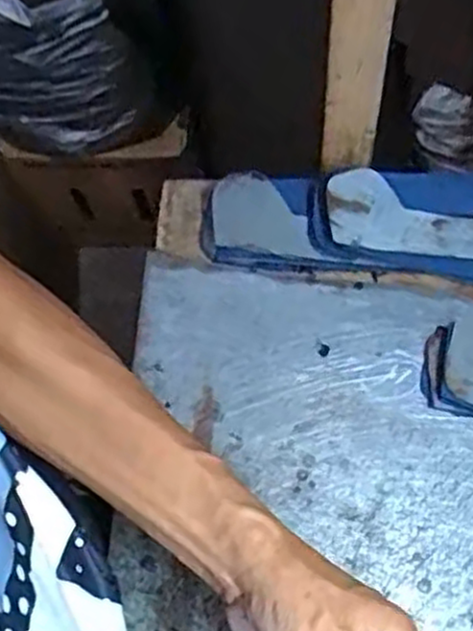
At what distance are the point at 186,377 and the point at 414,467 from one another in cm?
17.6

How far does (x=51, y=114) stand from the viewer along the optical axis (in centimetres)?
134.7

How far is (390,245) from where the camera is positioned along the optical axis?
1.820 ft

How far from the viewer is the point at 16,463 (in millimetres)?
374

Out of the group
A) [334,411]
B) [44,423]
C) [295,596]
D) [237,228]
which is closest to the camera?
[295,596]

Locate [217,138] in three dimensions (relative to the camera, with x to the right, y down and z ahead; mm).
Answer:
(-27, -290, 1394)

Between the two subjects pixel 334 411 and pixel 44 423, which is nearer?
pixel 44 423

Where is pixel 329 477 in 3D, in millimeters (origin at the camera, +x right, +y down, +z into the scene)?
(65, 114, 508)

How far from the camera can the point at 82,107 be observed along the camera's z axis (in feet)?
4.365

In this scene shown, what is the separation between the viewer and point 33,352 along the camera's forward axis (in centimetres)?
38.1

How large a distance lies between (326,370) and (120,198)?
1.028m

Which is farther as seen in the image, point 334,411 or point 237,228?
point 237,228

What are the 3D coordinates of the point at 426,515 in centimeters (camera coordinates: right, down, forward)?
(13.2, 13.8, 49.3)

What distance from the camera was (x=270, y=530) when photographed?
1.135ft

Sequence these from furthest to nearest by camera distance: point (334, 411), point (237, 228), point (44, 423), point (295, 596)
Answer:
point (237, 228) → point (334, 411) → point (44, 423) → point (295, 596)

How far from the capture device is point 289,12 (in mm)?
1251

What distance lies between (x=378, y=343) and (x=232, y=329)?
0.353 ft

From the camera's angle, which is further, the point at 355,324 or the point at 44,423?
the point at 355,324

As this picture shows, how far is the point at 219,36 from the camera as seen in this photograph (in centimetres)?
130.5

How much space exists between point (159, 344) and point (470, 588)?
281 millimetres

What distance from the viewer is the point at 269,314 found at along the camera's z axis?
56.6 cm

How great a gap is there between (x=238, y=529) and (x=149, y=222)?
122.2 cm

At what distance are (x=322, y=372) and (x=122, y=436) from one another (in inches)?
8.22
